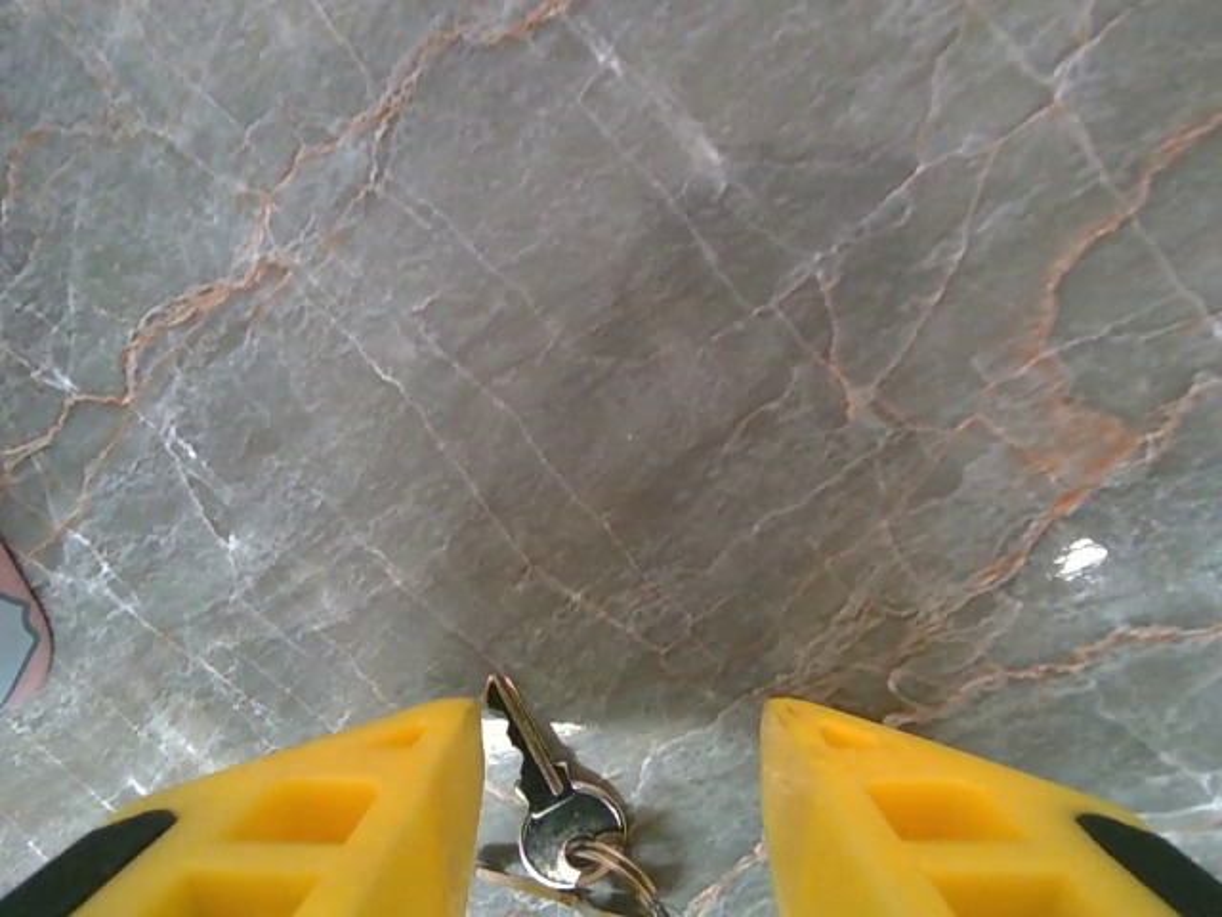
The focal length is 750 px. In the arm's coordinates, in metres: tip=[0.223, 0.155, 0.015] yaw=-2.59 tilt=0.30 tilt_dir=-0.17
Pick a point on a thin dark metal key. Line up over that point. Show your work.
Thin dark metal key: at (531, 747)
Going straight down, the gripper lands at: (626, 719)
Error right in the picture ≈ -0.012 m
Error up in the picture ≈ -0.007 m
Picture right, in the arm's axes = (cos(yaw), sin(yaw)) = (cos(-2.59), sin(-2.59)) = (-0.852, -0.524)
Picture up, in the arm's axes = (-sin(yaw), cos(yaw)) = (0.524, -0.852)
Move = error right × picture right + error up × picture up = -0.012 × (-0.852, -0.524) + (-0.007) × (0.524, -0.852) = (0.007, 0.012) m
New position = tip + move = (0.223, 0.155) + (0.007, 0.012) = (0.230, 0.167) m
Distance to move = √(0.007² + 0.012²) = 0.014 m
Already lined up (within 0.02 m)? 0.014 < 0.02, so yes
